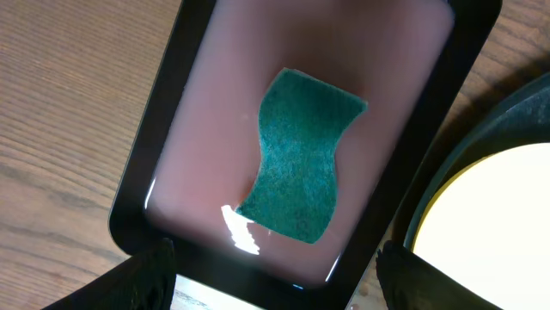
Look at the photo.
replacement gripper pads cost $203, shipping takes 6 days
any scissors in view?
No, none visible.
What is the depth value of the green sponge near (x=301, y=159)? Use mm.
It's 201 mm away.
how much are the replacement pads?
$203
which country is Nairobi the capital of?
Kenya
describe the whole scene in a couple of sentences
A black-rimmed tray with a dull pinkish-brown base sits on a wood-grain surface, holding a dark teal piece that looks like a sponge. At the right edge is part of a pale yellow, rounded item with a dark teal rim around it. Two dark gripper fingers show along the bottom.
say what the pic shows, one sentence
A dark teal sponge-like piece with curved sides lies in a black-rimmed tray on a wooden surface.
